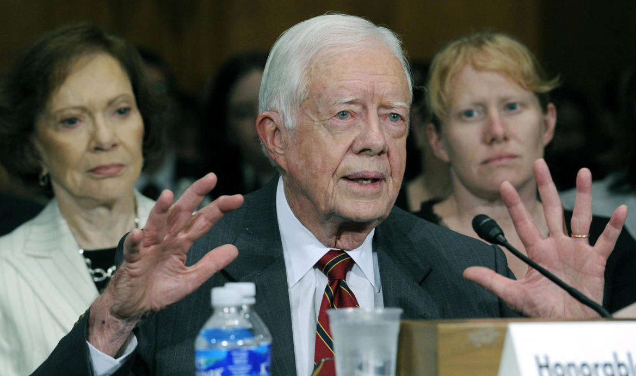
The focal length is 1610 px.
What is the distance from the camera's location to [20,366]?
4.78 m

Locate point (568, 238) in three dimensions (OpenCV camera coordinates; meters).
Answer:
(0.55, 0.11, 3.55)

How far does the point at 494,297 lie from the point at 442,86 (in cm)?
175

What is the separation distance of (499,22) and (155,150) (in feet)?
15.9

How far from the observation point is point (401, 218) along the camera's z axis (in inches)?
172

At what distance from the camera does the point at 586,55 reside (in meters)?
10.5

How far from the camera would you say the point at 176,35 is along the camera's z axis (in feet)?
36.2

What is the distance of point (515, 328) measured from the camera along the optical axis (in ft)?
7.90

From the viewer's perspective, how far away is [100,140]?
530cm

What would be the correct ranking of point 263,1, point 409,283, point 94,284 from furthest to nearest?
point 263,1 > point 94,284 > point 409,283

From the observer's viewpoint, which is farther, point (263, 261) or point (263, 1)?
point (263, 1)

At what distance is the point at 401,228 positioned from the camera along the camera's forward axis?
430 centimetres

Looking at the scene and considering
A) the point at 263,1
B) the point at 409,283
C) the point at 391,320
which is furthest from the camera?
the point at 263,1

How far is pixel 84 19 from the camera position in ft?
35.3

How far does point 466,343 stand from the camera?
2.52 m

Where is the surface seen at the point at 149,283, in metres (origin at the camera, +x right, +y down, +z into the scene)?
(-0.34, 0.19, 3.30)

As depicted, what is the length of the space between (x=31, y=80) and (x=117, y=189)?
18.6 inches

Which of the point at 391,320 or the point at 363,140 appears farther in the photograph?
the point at 363,140

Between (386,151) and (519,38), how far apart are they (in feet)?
22.1

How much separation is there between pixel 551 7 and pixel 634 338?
8.31m

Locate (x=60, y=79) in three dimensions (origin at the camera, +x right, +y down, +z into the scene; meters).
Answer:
(-0.86, -0.36, 5.38)

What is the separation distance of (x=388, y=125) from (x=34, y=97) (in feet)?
6.02

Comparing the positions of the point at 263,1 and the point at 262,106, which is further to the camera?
the point at 263,1
